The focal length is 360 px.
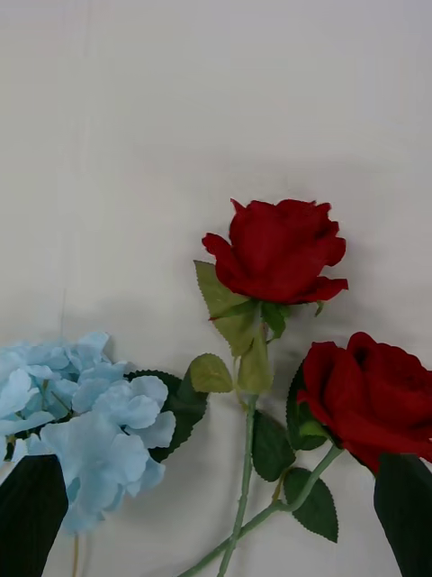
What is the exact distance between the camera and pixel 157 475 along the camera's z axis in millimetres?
243

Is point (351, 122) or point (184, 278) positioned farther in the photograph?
point (184, 278)

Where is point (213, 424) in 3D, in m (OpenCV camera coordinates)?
(0.002, 0.108, 0.285)

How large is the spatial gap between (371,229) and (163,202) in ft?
0.521

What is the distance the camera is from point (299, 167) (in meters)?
0.253

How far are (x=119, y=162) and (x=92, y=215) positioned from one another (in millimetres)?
52

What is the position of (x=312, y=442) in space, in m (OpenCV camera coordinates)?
(0.070, 0.105, 0.243)

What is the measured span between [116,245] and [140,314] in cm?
6.3

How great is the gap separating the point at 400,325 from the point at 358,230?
0.071m

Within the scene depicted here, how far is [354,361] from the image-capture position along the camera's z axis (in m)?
0.194

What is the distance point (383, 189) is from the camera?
235 mm

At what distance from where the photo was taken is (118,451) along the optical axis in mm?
237

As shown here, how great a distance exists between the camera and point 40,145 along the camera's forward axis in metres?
0.327

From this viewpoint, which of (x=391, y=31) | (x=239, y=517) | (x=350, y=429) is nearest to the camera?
(x=350, y=429)

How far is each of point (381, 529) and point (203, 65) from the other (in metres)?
0.367

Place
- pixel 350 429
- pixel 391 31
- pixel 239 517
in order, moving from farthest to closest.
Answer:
pixel 239 517 > pixel 391 31 > pixel 350 429

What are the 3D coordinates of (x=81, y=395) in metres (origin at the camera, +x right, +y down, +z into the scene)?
(-0.096, 0.078, 0.260)

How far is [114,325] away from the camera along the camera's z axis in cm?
31.1

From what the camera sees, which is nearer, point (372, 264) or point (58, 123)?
point (372, 264)

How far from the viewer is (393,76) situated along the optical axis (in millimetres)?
230

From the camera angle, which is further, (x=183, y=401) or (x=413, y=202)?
(x=183, y=401)

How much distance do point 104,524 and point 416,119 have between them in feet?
1.363

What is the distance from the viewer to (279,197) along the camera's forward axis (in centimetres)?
25.8
